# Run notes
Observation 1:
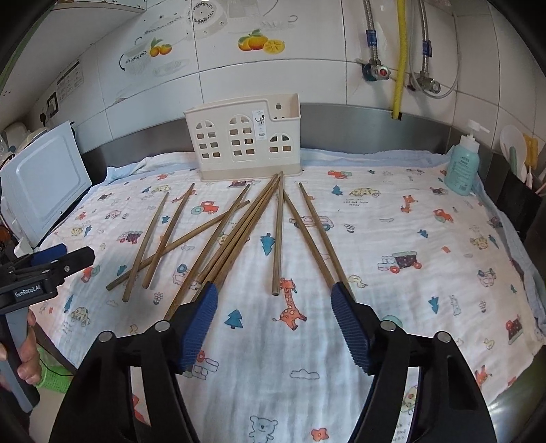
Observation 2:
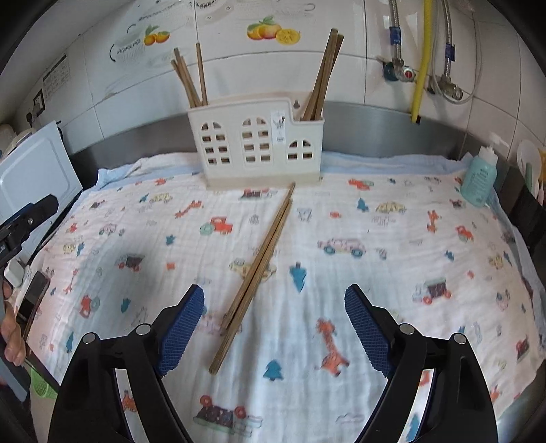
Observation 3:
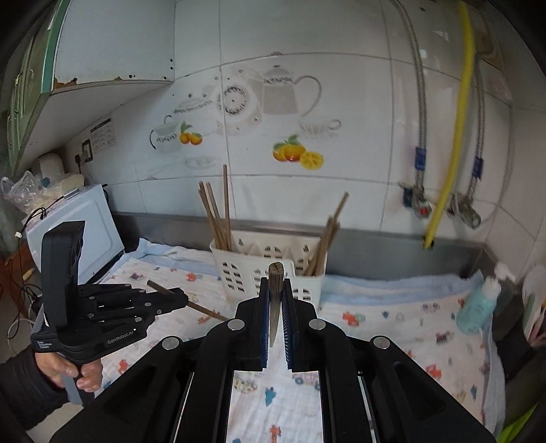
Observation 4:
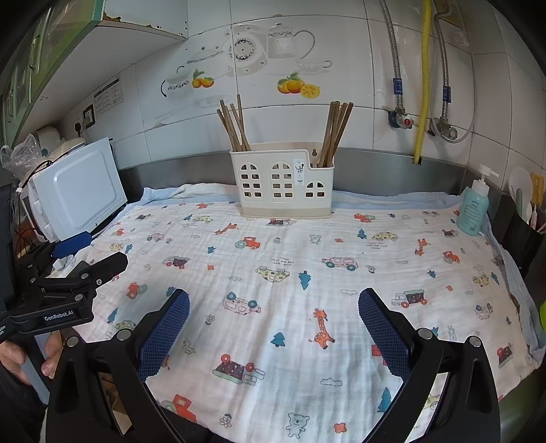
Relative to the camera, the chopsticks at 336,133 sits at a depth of 11.6 inches.
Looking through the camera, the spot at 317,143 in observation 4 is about 15.2 inches away.
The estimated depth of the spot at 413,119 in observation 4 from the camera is 15.0 inches.
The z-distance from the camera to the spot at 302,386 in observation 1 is 4.9 inches.
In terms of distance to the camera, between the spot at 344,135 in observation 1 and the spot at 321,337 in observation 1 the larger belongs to the spot at 344,135 in observation 1.
